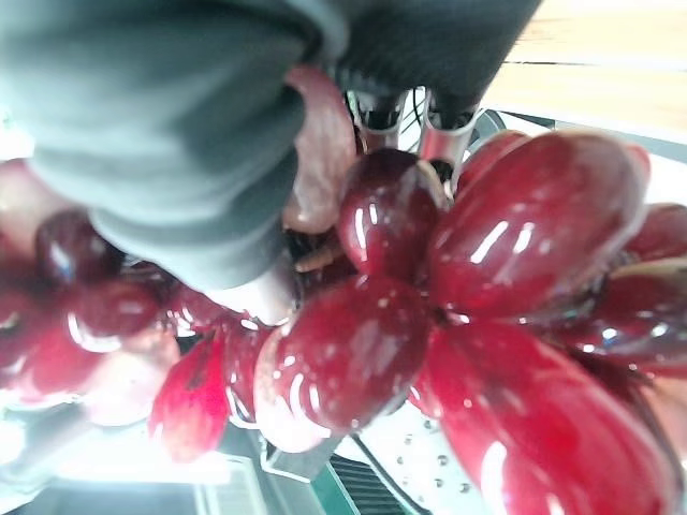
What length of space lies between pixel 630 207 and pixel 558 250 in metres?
0.01

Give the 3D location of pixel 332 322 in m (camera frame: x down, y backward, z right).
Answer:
(0.011, -0.080, 0.001)

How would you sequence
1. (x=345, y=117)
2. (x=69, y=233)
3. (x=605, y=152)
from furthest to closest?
(x=69, y=233) → (x=345, y=117) → (x=605, y=152)

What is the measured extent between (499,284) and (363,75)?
0.173 feet

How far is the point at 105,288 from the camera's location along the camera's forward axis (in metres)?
0.12

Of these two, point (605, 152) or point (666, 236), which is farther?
point (666, 236)

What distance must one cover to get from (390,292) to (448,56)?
5.1 centimetres

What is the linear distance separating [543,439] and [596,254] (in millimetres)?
36

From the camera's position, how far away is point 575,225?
62 millimetres

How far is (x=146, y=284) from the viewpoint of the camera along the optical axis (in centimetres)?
12.0

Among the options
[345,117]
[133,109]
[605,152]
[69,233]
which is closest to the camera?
[133,109]

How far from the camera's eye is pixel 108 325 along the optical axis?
0.12 m

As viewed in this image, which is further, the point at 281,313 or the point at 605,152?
the point at 281,313

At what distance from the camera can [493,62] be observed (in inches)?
2.91

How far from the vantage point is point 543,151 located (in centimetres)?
6.7

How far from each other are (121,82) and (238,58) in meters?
0.01

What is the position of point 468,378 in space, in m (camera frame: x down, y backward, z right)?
(0.022, -0.073, 0.030)

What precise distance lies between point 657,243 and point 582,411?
57 millimetres

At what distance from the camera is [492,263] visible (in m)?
0.07

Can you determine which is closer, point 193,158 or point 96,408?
point 193,158

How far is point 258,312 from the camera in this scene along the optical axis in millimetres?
91

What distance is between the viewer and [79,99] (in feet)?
0.13

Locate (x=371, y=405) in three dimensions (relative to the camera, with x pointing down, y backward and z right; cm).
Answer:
(3.1, -7.9, 1.0)
